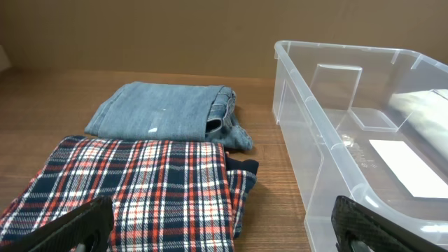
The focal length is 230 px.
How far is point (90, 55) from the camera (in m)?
0.581
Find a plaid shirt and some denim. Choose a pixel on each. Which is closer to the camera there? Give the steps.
Plaid shirt: at (162, 178), depth ≈ 25.5 cm
Denim: at (179, 113), depth ≈ 36.3 cm
Comparison: 25.5 < 36.3
Answer: plaid shirt
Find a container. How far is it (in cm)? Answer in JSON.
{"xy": [360, 94], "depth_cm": 47.9}
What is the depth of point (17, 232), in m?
0.209
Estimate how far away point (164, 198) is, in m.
0.233
